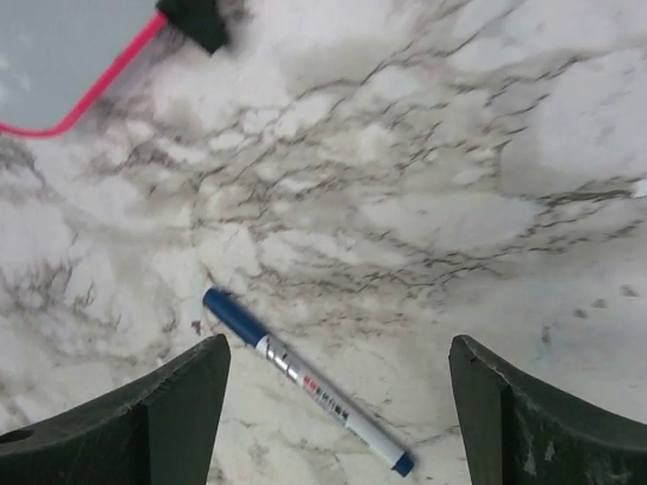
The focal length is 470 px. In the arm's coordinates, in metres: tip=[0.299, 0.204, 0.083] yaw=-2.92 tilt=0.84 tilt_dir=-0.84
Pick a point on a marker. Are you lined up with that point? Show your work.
Marker: pixel (217, 301)
Going straight down, the gripper lands at: (418, 307)
Error right in the image: about -0.116 m
Error up in the image: about -0.005 m
Image right, in the arm's axes = (cos(yaw), sin(yaw)) = (cos(-2.92), sin(-2.92)) = (-0.976, -0.220)
Image up, in the arm's axes = (-sin(yaw), cos(yaw)) = (0.220, -0.976)
Move = error right * image right + error up * image up = -0.116 * (-0.976, -0.220) + (-0.005) * (0.220, -0.976) = (0.112, 0.030) m
New position = tip + move = (0.299, 0.204) + (0.112, 0.030) = (0.411, 0.234) m
Distance to move = sqrt(0.112^2 + 0.030^2) = 0.116 m
Lined up (within 0.02 m)? 0.116 >= 0.02, so no
